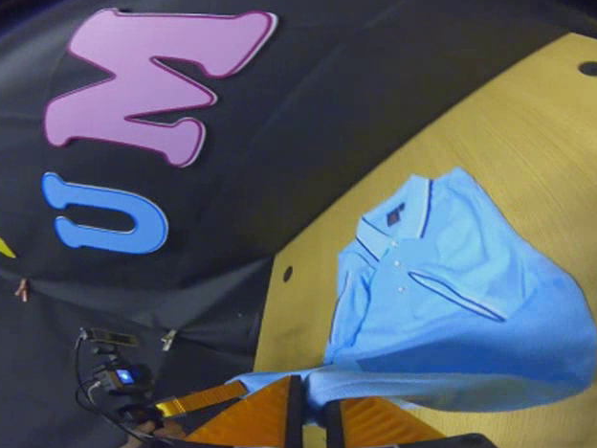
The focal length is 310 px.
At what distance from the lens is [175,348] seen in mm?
834

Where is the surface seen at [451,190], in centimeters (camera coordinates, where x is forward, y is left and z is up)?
(37.6, -20.5, 5.7)

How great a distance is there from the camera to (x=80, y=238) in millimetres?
628

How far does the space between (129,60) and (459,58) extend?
51.3cm

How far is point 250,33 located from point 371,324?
0.486 metres

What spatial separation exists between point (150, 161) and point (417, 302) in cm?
51.9

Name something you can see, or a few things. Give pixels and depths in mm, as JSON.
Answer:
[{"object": "shirt", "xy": [452, 307], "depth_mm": 286}]

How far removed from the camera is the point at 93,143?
47.5 centimetres

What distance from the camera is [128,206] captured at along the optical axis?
595 millimetres

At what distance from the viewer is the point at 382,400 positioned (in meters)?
0.098

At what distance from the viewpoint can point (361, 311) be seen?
1.401 ft

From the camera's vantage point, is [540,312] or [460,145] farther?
[460,145]

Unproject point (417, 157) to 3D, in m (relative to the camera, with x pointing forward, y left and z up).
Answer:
(0.523, -0.216, 0.144)

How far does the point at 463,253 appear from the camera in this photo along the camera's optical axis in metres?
0.310

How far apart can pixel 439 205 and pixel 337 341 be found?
0.908ft

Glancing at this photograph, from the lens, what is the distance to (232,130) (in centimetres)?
49.3

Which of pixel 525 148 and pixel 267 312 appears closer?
pixel 525 148

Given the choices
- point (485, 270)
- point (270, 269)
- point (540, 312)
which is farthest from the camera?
point (270, 269)
